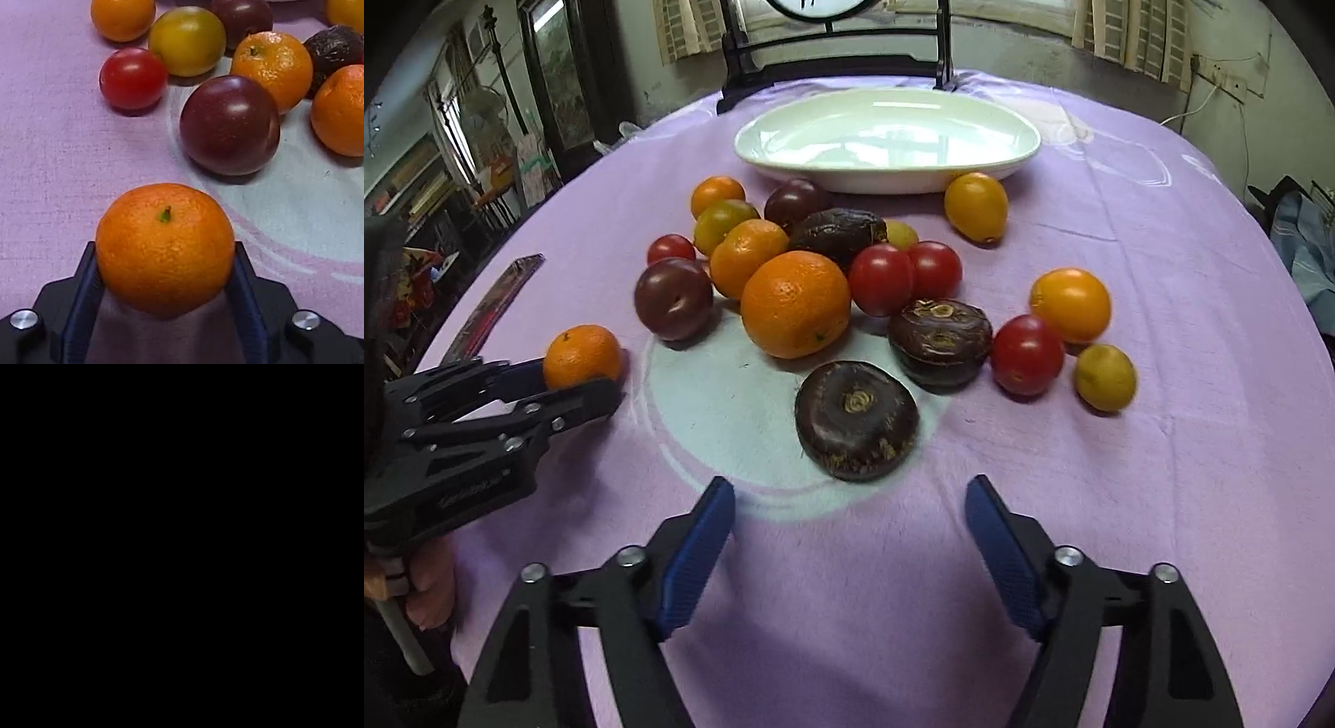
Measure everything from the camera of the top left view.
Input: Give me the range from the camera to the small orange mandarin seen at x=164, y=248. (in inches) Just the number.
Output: 3.8
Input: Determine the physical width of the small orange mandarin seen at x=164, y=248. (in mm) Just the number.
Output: 42
